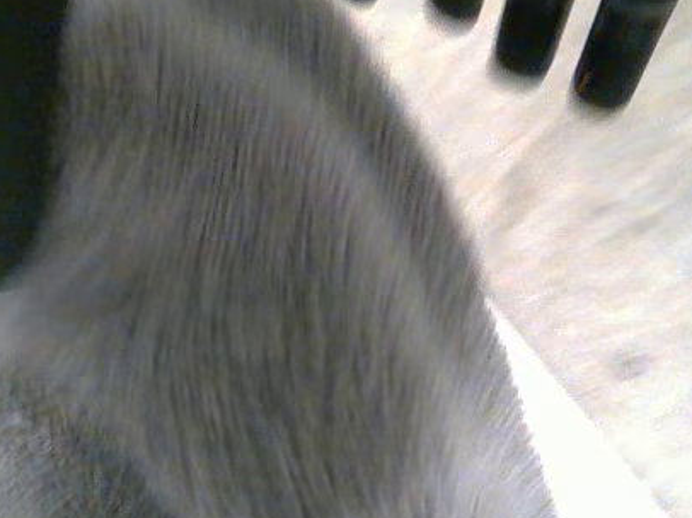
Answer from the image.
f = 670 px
Operator: Pick the farther one: pixel (x=493, y=189) or pixel (x=680, y=397).
Options: pixel (x=493, y=189) | pixel (x=680, y=397)
Robot: pixel (x=493, y=189)
Operator: what is distance of pixel (x=571, y=474) to the camera
Options: 0.562 meters | 1.074 meters
Robot: 0.562 meters
Operator: Compute the depth of pixel (x=670, y=382) in camera coordinates.
Options: 0.572 meters | 0.937 meters | 0.349 meters
Robot: 0.572 meters
Operator: What is the direct line distance between pixel (x=680, y=397) and pixel (x=571, y=474)?
Options: 0.558 meters | 0.112 meters | 0.327 meters | 0.192 meters
Robot: 0.112 meters
Operator: Not the pixel distance, the real one: how far is pixel (x=573, y=138) from pixel (x=479, y=241)?
Options: 0.652 meters | 0.136 meters | 0.386 meters | 0.229 meters
Robot: 0.136 meters
Operator: From this vantage point, how far off is pixel (x=573, y=138)?
Options: 0.606 meters | 0.373 meters
Robot: 0.606 meters
Operator: For this image, determine the depth of pixel (x=479, y=241).
Options: 0.675 meters | 1.394 meters
Robot: 0.675 meters
Operator: How far is pixel (x=657, y=484) from where the picture was taken?
Options: 0.585 meters | 0.999 meters
Robot: 0.585 meters
